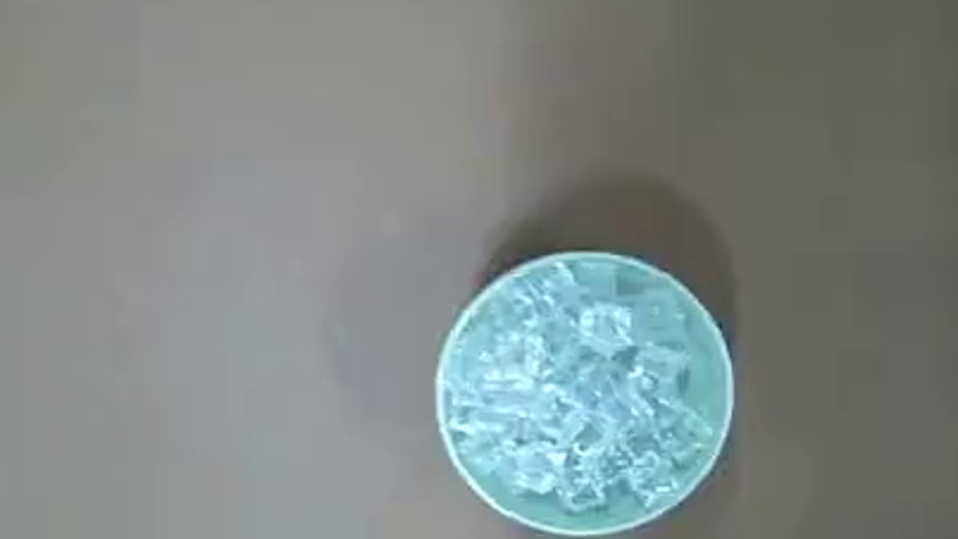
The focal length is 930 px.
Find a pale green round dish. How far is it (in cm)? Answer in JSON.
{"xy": [704, 389], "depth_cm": 43.2}
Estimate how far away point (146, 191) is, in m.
0.453
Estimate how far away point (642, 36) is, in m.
0.441
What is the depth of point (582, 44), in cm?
44.2
